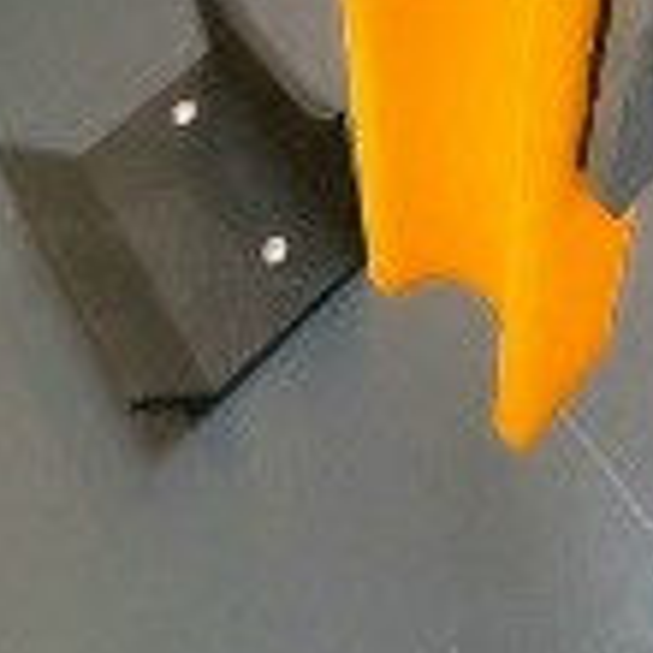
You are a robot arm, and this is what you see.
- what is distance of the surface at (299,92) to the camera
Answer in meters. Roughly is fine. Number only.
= 0.36
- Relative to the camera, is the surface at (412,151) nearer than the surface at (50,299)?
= yes
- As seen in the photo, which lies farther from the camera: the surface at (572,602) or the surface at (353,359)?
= surface at (353,359)
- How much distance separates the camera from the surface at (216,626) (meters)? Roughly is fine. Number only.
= 0.35
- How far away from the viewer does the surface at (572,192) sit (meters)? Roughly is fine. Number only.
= 0.13
